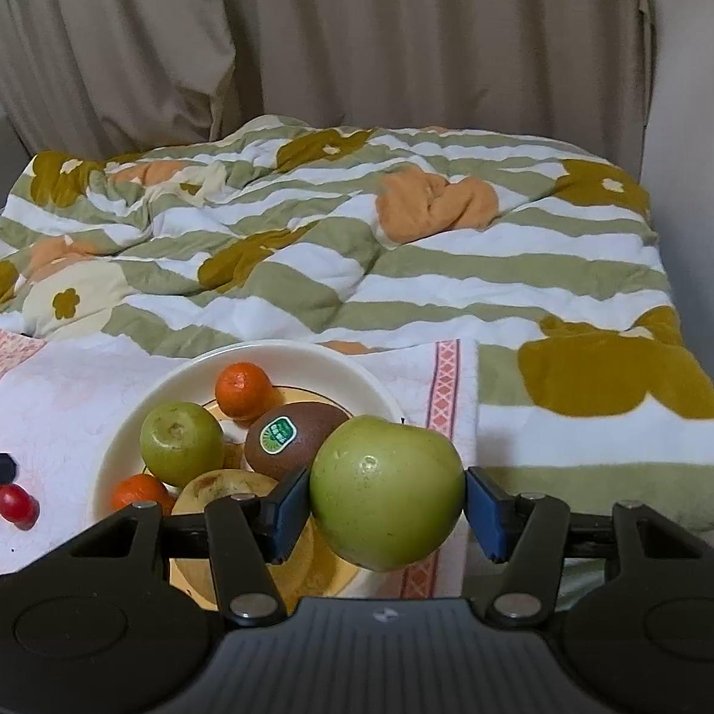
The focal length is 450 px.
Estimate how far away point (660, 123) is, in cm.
80.5
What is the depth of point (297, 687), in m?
0.041
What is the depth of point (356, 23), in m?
0.951
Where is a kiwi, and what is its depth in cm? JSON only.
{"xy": [285, 437], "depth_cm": 22.7}
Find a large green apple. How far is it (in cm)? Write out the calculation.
Position in the image: (385, 483)
Edges: (310, 479), (460, 513)
Size in pixels = √((460 - 310)² + (513 - 479)²) = 154 px
Real size ≈ 4.5 cm
Distance = focal length × real size / size in pixels = 450 × 4.5 / 154 = 13.1 cm
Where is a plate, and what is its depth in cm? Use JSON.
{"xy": [305, 372], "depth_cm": 28.8}
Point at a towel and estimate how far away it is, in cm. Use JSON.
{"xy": [51, 404], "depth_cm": 32.3}
